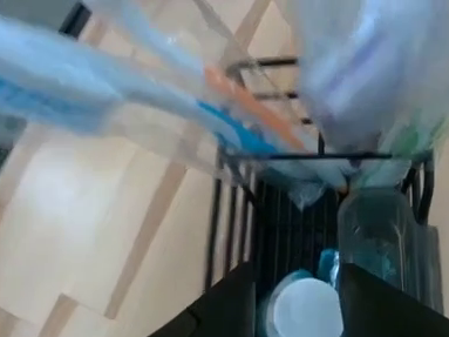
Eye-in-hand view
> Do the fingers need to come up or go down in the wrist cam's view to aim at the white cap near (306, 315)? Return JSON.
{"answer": "down"}
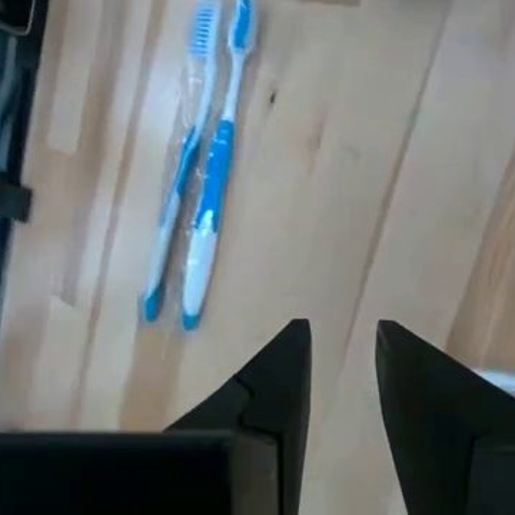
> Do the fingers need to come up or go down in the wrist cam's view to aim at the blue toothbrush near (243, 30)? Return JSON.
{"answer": "up"}
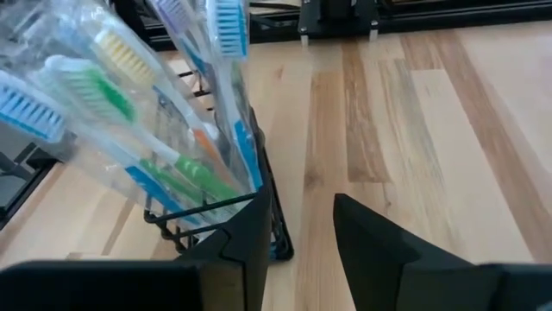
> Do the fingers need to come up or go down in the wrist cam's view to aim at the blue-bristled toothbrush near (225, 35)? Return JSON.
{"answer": "up"}
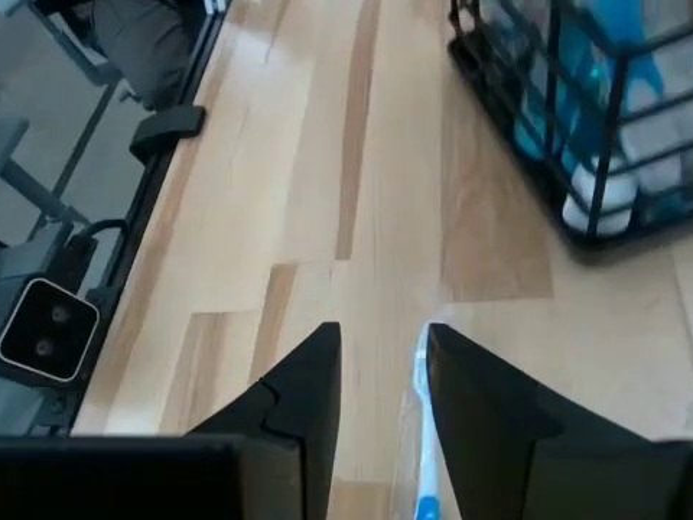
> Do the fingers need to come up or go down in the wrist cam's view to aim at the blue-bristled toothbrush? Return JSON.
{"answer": "down"}
